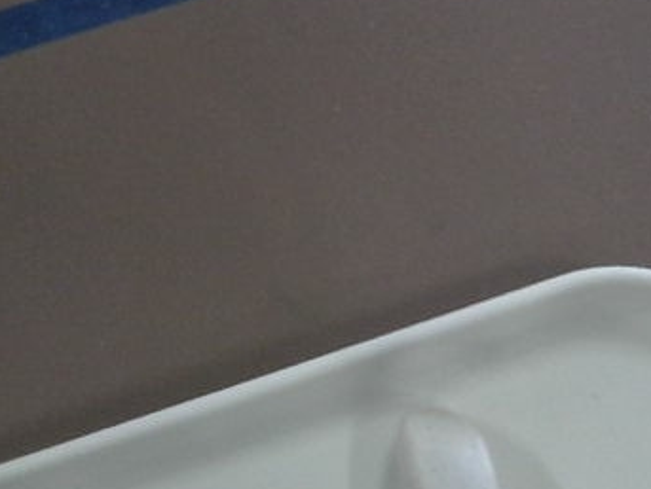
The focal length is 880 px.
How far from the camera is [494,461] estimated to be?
0.545ft

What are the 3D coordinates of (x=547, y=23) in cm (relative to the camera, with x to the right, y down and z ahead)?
(4.7, -4.7, 18.5)

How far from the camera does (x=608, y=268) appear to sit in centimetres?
16.4

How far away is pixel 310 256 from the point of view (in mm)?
178

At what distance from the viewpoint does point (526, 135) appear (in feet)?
0.59

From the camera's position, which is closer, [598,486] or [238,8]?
[598,486]

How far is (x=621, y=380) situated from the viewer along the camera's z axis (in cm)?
16.8

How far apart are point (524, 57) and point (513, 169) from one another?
24mm

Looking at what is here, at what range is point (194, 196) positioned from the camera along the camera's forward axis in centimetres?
18.2

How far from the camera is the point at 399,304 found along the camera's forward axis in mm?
175

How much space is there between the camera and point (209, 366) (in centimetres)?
17.5

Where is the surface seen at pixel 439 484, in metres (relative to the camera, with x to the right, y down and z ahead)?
(0.020, 0.042, 0.150)

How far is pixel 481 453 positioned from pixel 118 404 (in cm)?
7.1

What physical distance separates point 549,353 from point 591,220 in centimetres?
2.9

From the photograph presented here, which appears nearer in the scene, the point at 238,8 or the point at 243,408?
the point at 243,408

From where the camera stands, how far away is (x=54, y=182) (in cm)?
18.4

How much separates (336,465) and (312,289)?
3.5 cm

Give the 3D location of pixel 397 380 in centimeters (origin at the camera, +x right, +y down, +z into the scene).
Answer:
(1.4, 2.6, 16.9)

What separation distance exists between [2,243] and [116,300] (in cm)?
2.5

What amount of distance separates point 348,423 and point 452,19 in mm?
86
